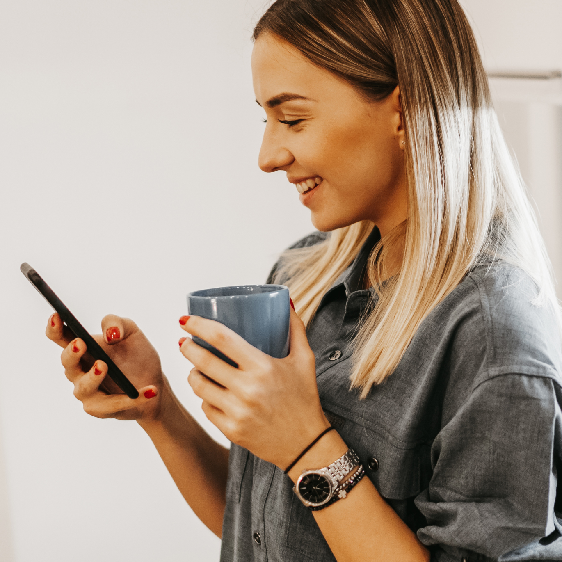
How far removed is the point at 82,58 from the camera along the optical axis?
4.75 ft

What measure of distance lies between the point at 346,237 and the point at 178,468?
43 cm

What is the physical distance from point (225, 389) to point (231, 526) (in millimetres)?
362

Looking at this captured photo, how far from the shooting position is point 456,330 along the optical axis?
619mm

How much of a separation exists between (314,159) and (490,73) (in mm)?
1125

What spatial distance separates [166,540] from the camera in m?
1.61

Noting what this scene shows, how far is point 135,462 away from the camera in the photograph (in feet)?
5.13

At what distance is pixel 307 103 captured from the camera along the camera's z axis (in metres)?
0.71

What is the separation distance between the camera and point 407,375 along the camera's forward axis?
66cm

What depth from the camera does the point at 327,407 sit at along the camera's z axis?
2.38ft

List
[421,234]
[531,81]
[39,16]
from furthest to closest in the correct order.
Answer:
1. [531,81]
2. [39,16]
3. [421,234]

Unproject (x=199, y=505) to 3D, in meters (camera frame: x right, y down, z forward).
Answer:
(-0.13, 0.34, 0.94)

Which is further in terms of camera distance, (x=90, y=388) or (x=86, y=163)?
(x=86, y=163)

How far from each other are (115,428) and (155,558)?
0.37 meters

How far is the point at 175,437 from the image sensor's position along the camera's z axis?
89 centimetres

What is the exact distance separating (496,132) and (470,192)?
10 cm

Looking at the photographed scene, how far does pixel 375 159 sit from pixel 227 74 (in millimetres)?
929

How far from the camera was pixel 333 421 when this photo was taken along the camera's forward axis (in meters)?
0.72

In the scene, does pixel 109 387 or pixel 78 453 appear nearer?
pixel 109 387

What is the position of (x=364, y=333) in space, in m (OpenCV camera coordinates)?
(0.10, 0.06, 0.75)

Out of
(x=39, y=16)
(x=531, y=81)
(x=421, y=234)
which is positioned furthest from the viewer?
(x=531, y=81)

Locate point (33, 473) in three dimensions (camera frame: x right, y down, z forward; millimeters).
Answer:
(-591, 460, 1484)
